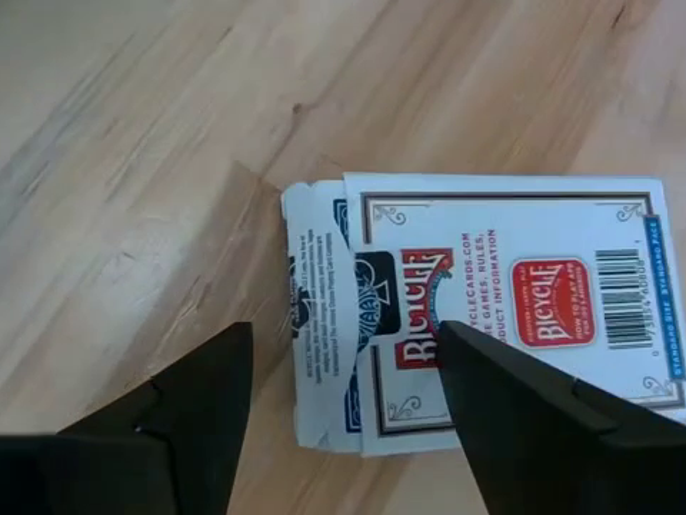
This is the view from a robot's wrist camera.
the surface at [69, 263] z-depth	4.4 inches
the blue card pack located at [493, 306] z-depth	4.6 inches
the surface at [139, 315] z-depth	4.5 inches
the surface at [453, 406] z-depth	3.9 inches
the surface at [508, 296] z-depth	4.6 inches
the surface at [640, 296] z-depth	5.0 inches
